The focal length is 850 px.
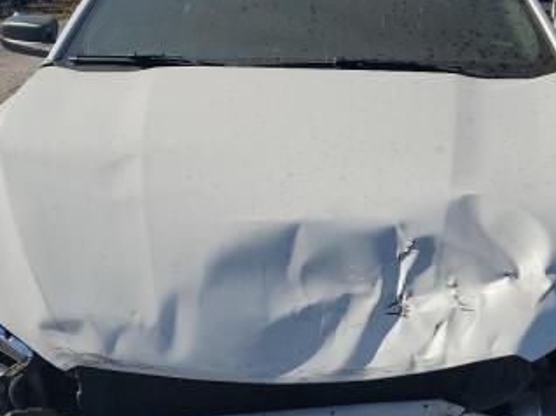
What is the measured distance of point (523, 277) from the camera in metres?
1.88

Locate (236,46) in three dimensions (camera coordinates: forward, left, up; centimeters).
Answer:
(309, 15, 58)

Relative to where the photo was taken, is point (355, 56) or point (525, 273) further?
point (355, 56)

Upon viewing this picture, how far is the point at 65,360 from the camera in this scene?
1.81m

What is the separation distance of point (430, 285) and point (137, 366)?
2.15ft

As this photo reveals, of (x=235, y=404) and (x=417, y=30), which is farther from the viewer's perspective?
(x=417, y=30)

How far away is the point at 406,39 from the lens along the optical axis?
3.12 metres

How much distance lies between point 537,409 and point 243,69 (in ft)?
5.18

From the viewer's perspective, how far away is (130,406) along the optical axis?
5.99ft

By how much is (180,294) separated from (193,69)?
1252 millimetres

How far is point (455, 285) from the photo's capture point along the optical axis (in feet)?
6.15

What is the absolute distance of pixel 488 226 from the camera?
79.2 inches

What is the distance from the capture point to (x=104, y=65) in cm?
305

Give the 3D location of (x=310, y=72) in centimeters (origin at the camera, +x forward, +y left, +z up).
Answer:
(287, -11, 46)

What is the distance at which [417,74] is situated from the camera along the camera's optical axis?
287cm

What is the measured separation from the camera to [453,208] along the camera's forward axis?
2045 mm

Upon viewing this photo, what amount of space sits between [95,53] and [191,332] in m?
1.65

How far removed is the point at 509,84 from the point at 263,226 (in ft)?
4.05

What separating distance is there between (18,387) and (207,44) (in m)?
1.63

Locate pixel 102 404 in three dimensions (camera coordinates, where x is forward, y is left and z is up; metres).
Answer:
(1.83, 0.37, -0.42)
